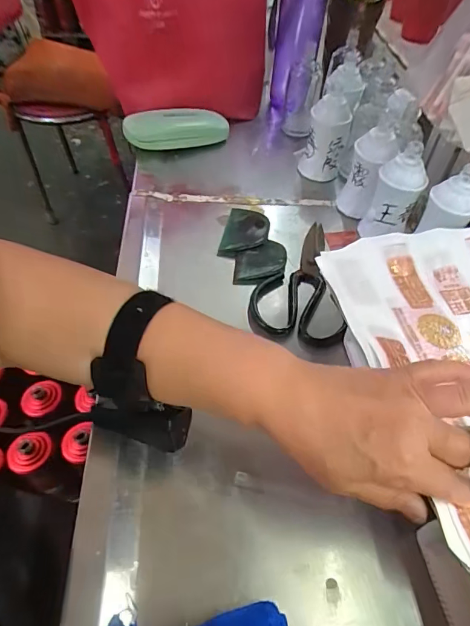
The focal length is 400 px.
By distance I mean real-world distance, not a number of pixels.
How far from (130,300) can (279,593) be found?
0.220 metres

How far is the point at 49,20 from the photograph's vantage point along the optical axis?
1.976 m

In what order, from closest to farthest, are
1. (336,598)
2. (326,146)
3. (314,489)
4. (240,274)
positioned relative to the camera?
1. (336,598)
2. (314,489)
3. (240,274)
4. (326,146)

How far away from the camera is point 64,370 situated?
27.0 cm

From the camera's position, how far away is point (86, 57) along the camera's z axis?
123.9 centimetres

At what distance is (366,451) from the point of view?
217 mm

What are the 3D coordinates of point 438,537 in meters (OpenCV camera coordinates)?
(0.144, 0.159, 0.265)

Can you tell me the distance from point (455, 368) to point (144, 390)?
206 millimetres

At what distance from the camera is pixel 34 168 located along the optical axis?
160.6 cm

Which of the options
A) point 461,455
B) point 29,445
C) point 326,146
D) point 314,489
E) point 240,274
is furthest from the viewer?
point 29,445

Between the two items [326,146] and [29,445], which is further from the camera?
[29,445]

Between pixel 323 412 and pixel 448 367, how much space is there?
3.75 inches

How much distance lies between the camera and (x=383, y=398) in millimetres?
230

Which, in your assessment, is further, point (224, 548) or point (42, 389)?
point (42, 389)

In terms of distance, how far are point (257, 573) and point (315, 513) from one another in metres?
0.060

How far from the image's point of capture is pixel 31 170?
1656 mm

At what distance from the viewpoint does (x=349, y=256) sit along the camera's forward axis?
0.393 meters

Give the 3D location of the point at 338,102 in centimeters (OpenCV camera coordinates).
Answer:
(13.5, -27.2, 53.4)

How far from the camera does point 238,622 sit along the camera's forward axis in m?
0.227

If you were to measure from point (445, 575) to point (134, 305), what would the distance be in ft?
0.908

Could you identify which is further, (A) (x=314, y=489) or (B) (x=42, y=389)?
(B) (x=42, y=389)

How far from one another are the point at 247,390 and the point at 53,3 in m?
2.365

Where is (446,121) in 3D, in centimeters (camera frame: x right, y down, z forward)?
(20.8, -18.7, 39.6)
